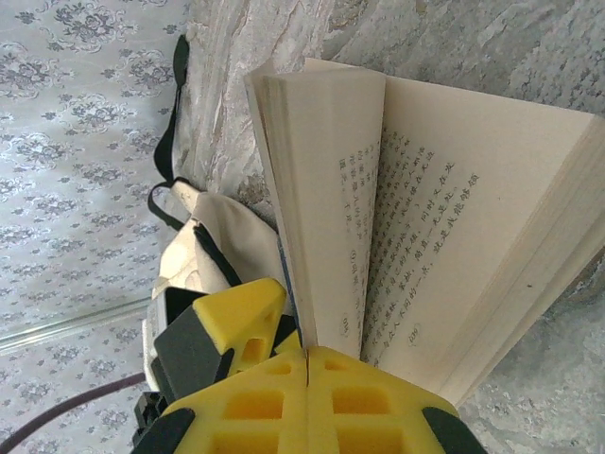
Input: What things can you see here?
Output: I can see an open book, a cream fabric item with black straps, yellow and black gripper parts, a dark cable, a rough grey surface and a floral-patterned surface.
Input: what is distance between pixel (x=29, y=104) and the open pages at pixel (x=444, y=218)
Answer in centimetres. Leave out the unit.
Output: 46.2
Input: Give the depth of the open pages at pixel (x=444, y=218) relative to the camera. Answer in centimetres. Leave out the unit.
Output: 13.8
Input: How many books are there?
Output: There is one book.
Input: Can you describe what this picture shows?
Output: A paperback with vertical columns of printed characters stands partly open on a rough, grey stone-like surface, with yellow and black gripper parts at the bottom edge. Behind it is a cream fabric item with black straps, and a patterned grey floral surface fills the left side. A dark cable runs across the lower left corner.
